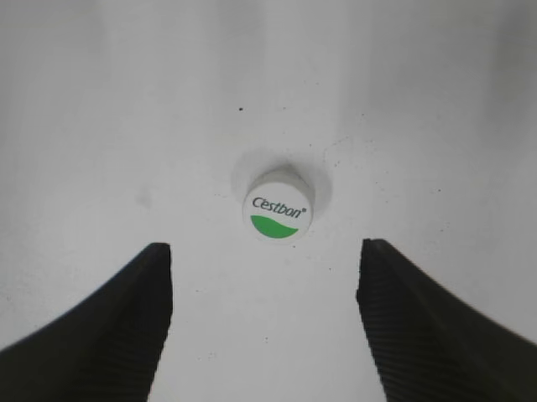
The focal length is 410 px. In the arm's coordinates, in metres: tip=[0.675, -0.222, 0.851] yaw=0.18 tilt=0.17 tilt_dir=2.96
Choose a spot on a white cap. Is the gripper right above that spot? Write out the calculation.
White cap: at (278, 203)
Spot straight below the gripper: (287, 192)
Error right in the image ≈ -0.004 m
Error up in the image ≈ -0.005 m
Image right, in the arm's axes = (cos(yaw), sin(yaw)) = (cos(0.18), sin(0.18)) = (0.984, 0.179)
Image up, in the arm's axes = (-sin(yaw), cos(yaw)) = (-0.179, 0.984)
Move = error right * image right + error up * image up = -0.004 * (0.984, 0.179) + (-0.005) * (-0.179, 0.984) = (-0.003, -0.006) m
New position = tip + move = (0.675, -0.222) + (-0.003, -0.006) = (0.672, -0.228) m
Distance to move = sqrt((-0.003)^2 + (-0.006)^2) = 0.007 m
Lined up (within 0.02 m)? 0.007 < 0.02, so yes
